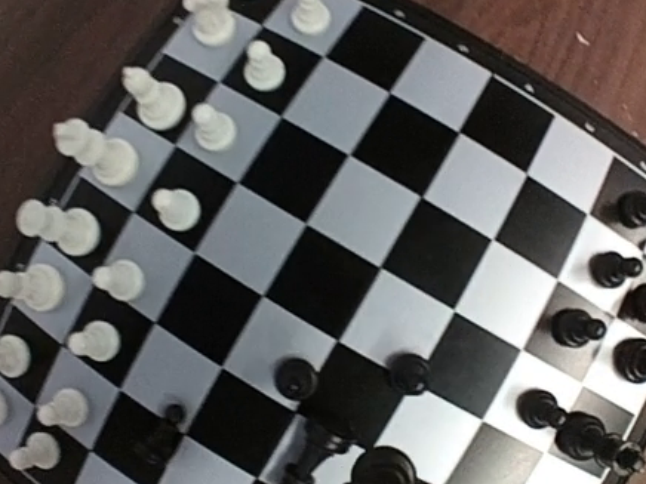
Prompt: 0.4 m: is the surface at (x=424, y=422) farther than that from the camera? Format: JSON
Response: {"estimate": false}

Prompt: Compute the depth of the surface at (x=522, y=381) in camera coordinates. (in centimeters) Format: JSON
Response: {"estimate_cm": 18}

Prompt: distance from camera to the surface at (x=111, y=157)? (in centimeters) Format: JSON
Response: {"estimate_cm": 18}

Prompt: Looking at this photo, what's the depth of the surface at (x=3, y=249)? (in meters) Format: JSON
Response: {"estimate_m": 0.21}

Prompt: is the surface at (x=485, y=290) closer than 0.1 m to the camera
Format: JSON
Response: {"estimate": false}

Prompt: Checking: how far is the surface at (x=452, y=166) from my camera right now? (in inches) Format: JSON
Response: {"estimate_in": 7}

